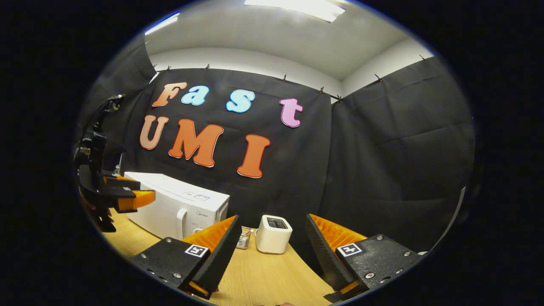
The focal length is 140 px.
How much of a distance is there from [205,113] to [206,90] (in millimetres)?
237

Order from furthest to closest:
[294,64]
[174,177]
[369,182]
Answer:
[294,64]
[174,177]
[369,182]

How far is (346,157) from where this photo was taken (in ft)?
2.561

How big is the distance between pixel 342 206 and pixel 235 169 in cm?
68.4

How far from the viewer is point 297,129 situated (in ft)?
3.002

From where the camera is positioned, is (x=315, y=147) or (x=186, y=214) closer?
(x=186, y=214)

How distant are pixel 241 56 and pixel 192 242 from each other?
2.261m

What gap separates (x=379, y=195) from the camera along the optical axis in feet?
1.577

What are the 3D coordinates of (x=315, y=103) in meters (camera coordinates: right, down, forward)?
(0.356, -0.509, 1.019)

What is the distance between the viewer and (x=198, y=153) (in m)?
0.750

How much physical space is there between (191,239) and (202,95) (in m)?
1.036

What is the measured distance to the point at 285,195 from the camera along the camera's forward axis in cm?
81.0

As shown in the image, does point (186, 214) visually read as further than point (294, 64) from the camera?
No

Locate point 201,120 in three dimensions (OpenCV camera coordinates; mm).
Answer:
(-480, -270, 778)

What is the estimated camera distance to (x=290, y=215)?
78.7cm

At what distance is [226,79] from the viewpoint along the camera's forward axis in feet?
2.830

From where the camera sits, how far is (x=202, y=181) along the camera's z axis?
73.4 cm

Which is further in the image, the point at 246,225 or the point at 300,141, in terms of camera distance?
the point at 300,141

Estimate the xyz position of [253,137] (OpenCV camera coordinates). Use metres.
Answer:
(-0.125, -0.134, 0.836)

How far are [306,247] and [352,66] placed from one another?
2.653 metres

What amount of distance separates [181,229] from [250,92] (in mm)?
1004

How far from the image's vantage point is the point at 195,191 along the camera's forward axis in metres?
0.469

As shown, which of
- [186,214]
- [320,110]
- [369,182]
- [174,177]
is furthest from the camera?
[320,110]
